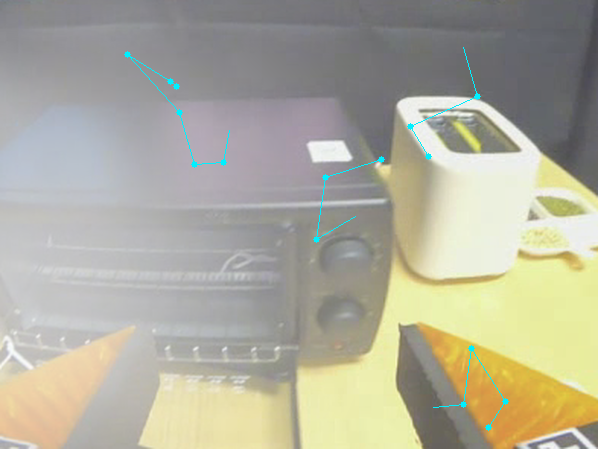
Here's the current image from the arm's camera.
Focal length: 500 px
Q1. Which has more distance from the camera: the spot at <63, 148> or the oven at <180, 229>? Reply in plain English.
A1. That's the spot at <63, 148>.

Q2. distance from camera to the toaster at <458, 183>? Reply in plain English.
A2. It's about 449 mm away.

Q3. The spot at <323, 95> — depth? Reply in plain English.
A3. Estimated at 845 mm.

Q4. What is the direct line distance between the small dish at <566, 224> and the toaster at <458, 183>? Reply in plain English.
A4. About 234 mm, straight-line.

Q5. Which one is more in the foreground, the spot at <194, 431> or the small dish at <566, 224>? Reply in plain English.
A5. The spot at <194, 431> is in front.

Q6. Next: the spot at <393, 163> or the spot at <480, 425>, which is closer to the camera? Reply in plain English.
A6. The spot at <480, 425> sits closer.

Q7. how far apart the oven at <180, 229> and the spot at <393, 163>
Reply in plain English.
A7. Approximately 357 mm.

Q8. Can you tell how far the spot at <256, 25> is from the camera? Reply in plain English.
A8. Depth: 755 mm.

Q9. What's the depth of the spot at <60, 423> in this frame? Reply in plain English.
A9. Around 92 mm.

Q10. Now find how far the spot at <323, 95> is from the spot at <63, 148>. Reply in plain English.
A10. approx 553 mm

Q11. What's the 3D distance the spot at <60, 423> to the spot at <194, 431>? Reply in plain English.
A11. Estimated: 299 mm.

